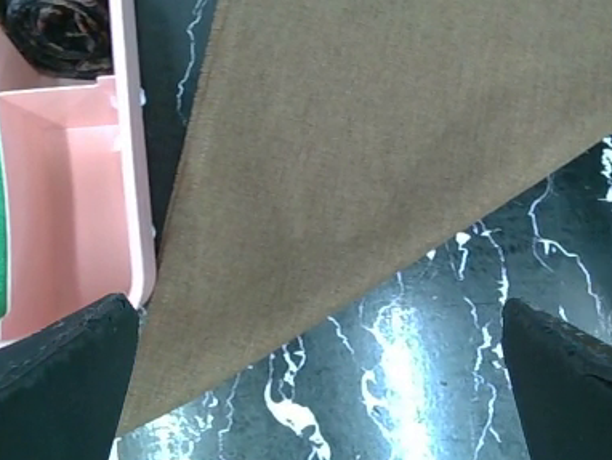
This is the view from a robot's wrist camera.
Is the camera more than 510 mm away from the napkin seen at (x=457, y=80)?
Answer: no
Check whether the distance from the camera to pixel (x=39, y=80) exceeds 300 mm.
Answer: yes
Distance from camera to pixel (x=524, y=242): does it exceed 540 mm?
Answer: no
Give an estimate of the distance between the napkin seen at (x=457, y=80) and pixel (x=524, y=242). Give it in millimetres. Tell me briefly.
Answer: Close to 105 mm.
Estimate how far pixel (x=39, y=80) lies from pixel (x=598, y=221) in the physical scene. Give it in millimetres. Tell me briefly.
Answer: Just about 337 mm.
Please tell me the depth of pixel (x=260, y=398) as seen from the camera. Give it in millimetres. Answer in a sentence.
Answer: It's about 353 mm away.
